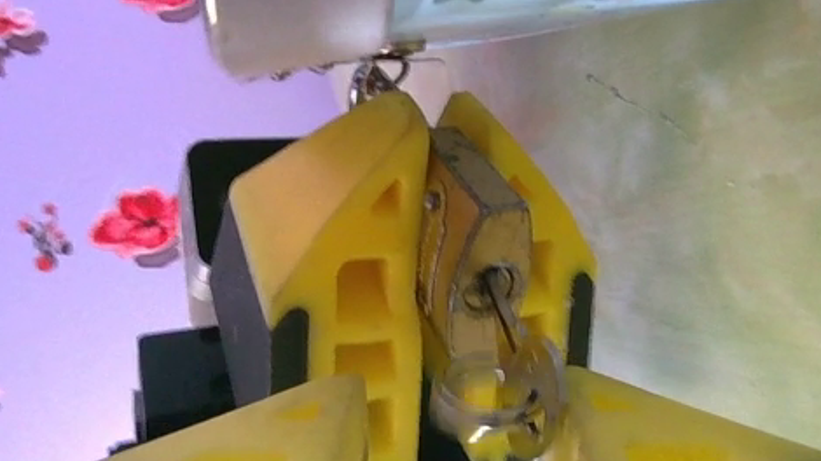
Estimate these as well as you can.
[request] How far would the fingers have to move in a straight line to touch the small key at (509, 332) (mm)?
[reply] Approx. 13 mm.
[request] What is the current distance between the fingertips and the brass padlock at (477, 227) (mm)?
[reply] Approx. 24 mm.
